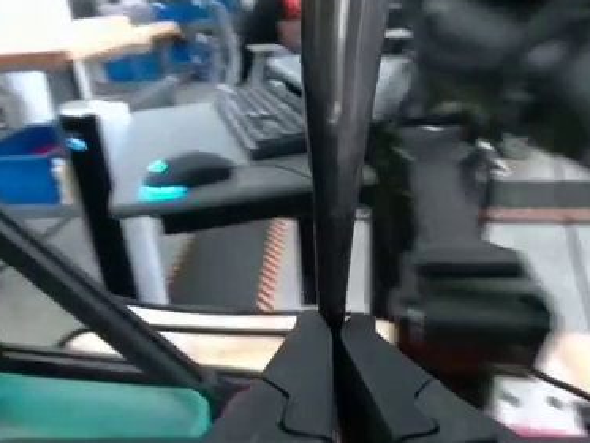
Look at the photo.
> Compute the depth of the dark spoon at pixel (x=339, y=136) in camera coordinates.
approx. 9.3 cm
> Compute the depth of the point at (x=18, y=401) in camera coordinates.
approx. 36.3 cm
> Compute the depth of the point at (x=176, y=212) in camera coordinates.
approx. 65.3 cm
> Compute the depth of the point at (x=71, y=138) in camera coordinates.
approx. 114.9 cm
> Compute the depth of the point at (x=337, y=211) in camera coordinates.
approx. 9.5 cm
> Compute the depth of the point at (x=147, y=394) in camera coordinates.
approx. 33.7 cm
